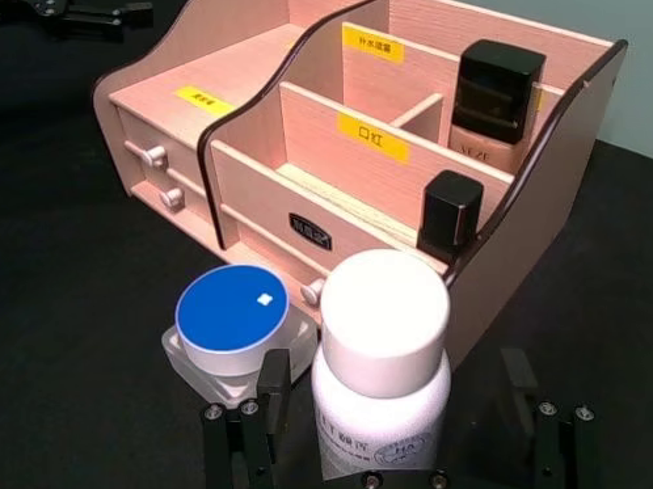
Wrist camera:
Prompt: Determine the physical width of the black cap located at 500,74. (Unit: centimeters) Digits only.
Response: 4

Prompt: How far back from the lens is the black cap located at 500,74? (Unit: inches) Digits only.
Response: 10

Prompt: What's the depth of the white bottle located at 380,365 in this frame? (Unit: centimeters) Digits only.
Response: 13

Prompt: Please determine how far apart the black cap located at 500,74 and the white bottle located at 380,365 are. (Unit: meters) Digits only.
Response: 0.17

